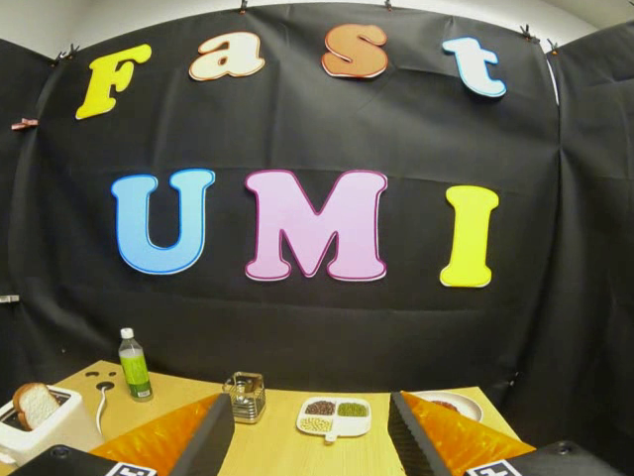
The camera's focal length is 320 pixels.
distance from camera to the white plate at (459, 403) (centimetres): 62.0
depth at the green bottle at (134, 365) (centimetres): 62.6
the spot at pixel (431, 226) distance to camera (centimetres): 81.2
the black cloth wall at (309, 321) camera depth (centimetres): 82.1
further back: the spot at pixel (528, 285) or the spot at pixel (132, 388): spot at pixel (528, 285)
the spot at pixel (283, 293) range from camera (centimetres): 82.3
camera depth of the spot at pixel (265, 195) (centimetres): 82.0
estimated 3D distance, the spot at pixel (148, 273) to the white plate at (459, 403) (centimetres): 91.7
